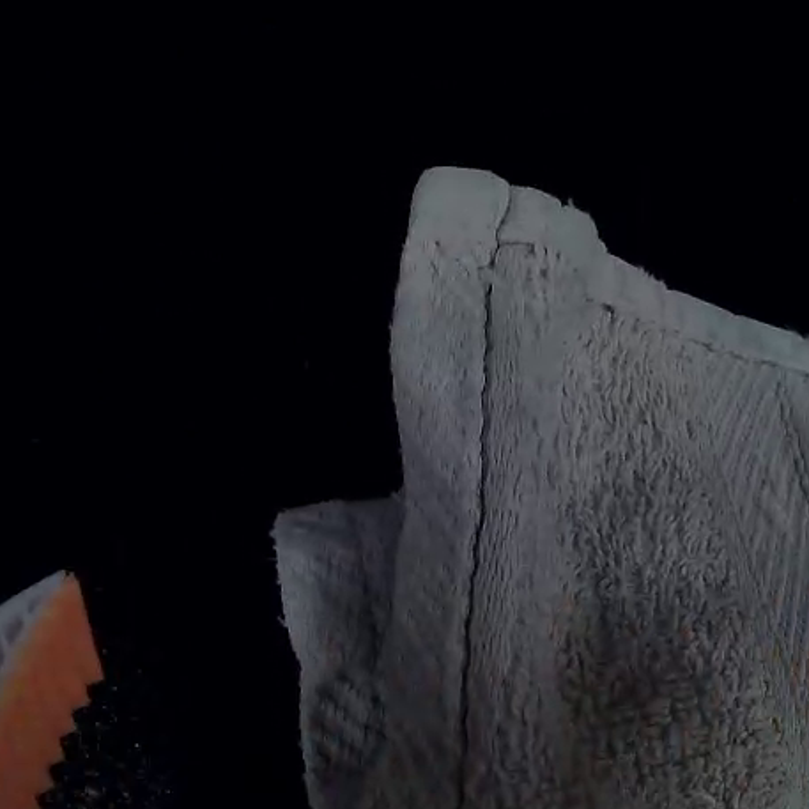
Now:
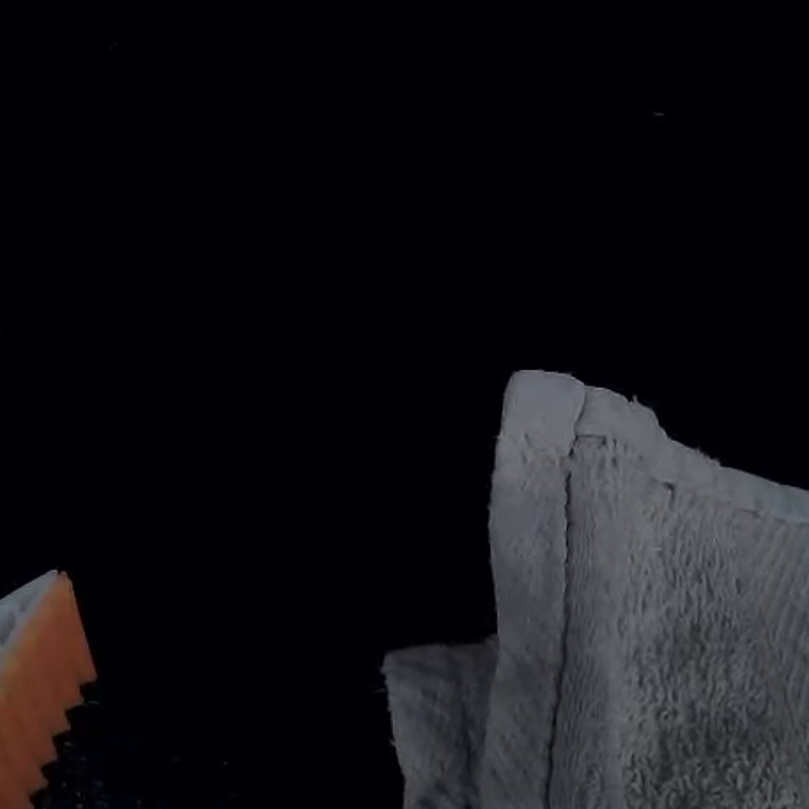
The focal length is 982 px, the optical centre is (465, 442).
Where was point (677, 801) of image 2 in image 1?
[623, 691]
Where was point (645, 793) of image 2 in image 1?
[584, 682]
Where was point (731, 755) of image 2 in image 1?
[688, 633]
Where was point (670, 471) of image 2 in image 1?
[609, 290]
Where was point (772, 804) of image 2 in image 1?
[739, 696]
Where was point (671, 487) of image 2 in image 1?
[610, 309]
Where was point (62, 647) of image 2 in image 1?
on the gripper
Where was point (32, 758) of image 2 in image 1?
on the gripper
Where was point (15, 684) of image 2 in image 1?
on the gripper
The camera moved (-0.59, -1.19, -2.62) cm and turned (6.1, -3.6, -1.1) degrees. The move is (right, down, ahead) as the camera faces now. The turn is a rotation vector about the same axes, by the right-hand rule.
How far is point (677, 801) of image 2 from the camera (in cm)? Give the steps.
Match in image 1: (623, 691)
Lens distortion: too large to triangulate
Depth ~ 17.1 cm
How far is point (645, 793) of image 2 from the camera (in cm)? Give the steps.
Match in image 1: (584, 682)
Lens distortion: too large to triangulate
Depth ~ 17.0 cm
